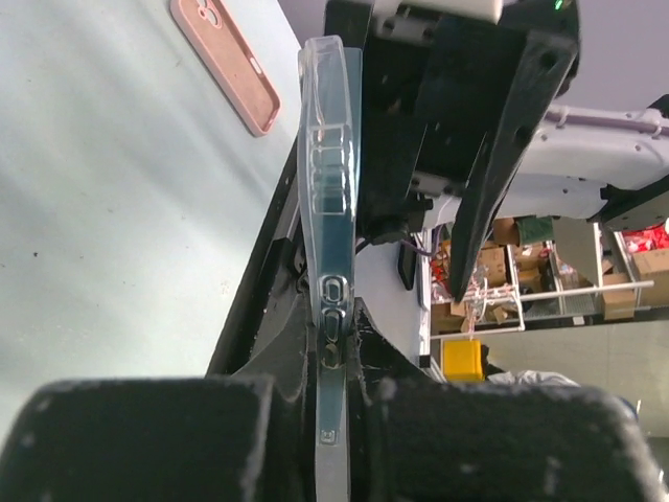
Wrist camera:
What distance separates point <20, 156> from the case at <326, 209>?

It comes to 0.23 metres.

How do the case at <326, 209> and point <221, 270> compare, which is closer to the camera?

That's the case at <326, 209>.

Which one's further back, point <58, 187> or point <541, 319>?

The farther one is point <541, 319>.

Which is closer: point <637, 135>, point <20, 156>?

Looks like point <20, 156>.

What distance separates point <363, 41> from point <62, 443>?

Just about 0.19 metres.

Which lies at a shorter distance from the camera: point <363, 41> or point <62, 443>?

Point <62, 443> is nearer.

